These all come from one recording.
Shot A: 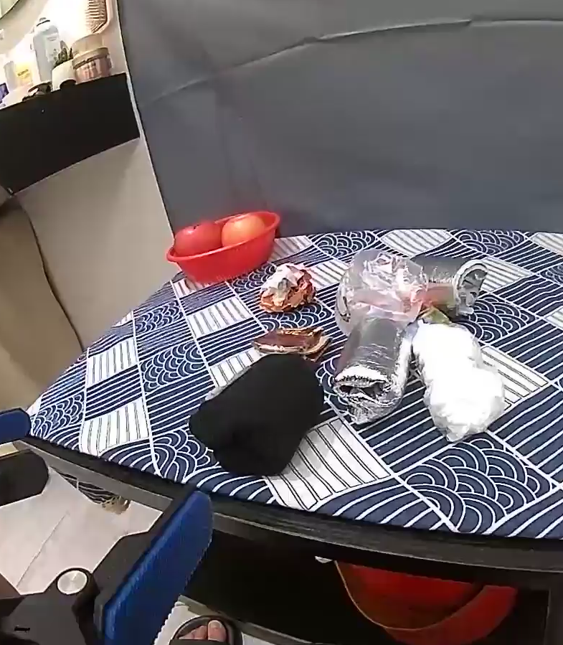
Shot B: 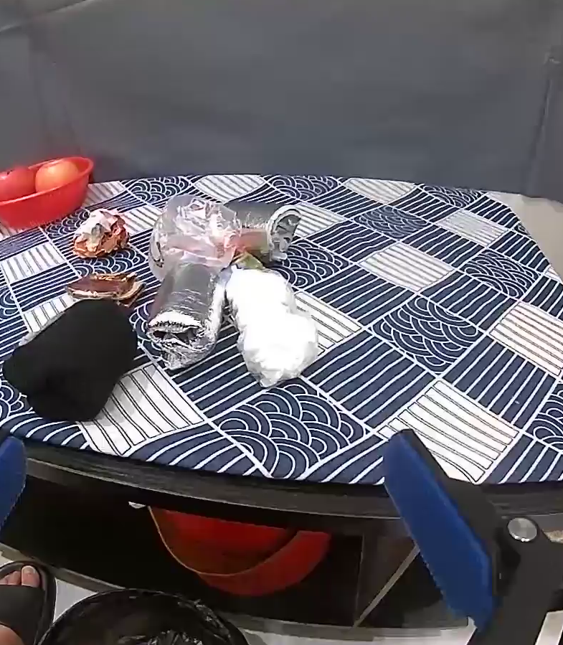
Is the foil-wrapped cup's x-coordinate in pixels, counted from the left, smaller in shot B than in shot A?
Yes
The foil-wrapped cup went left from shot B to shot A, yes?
No
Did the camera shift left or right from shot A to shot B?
Right
